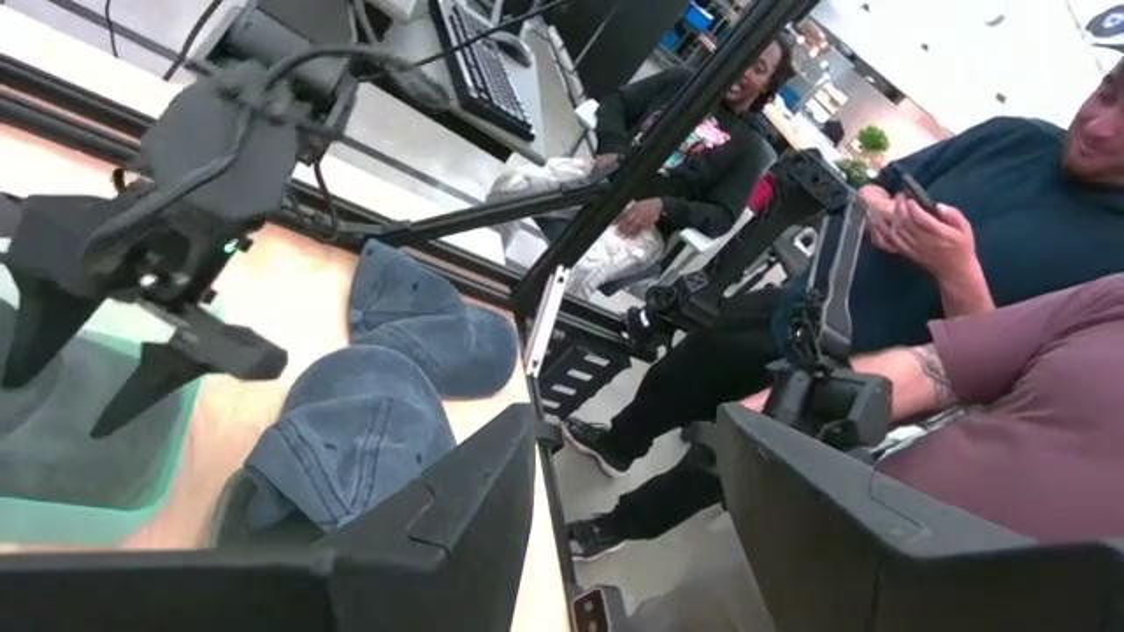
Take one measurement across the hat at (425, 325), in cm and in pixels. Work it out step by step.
Real size ≈ 20.7 cm
Edges: (353, 284), (510, 373)
Size in pixels = √((510 − 353)² + (373 − 284)²) = 180 px
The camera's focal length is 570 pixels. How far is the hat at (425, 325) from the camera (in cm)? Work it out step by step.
Depth = focal length × real size ÷ size in pixels = 570 × 20.7 ÷ 180 = 65.5 cm
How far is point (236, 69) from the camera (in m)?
0.282
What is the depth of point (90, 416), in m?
0.369
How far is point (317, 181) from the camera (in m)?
0.676
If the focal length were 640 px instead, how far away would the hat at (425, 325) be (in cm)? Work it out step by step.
Depth = focal length × real size ÷ size in pixels = 640 × 20.7 ÷ 180 = 73.6 cm
